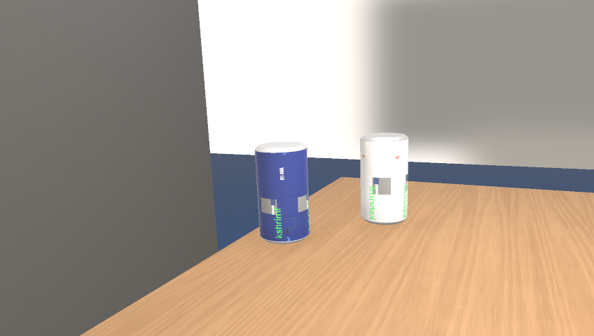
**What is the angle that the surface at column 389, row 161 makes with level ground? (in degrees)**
90 degrees

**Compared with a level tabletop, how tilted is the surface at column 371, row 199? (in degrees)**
90 degrees

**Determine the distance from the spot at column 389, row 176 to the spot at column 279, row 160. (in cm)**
15.9 centimeters

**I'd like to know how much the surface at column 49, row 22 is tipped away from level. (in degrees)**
90 degrees

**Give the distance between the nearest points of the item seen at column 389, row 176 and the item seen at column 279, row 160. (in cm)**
8.7 centimeters

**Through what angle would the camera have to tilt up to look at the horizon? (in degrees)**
11 degrees

